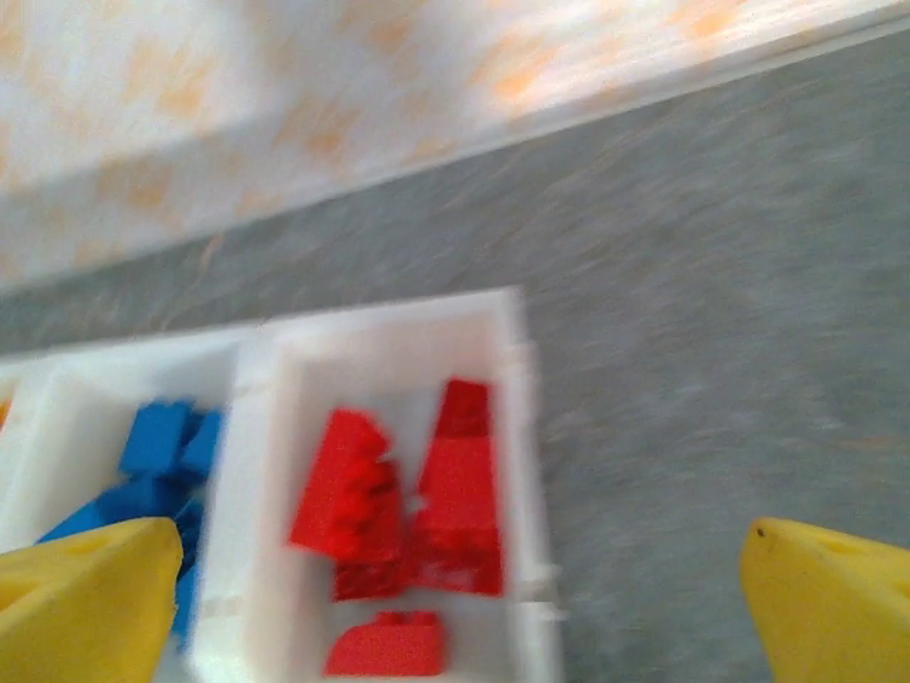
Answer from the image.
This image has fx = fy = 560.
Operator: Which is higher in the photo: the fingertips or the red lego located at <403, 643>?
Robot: the fingertips
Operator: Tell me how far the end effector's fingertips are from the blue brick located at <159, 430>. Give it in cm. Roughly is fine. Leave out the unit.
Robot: 26
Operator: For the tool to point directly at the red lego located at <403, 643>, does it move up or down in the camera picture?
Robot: down
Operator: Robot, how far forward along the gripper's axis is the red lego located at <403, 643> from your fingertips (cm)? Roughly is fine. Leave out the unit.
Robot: 8
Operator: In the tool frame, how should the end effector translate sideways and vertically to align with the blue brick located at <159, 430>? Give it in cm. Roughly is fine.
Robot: left by 16, down by 10
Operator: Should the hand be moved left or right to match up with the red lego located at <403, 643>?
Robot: left
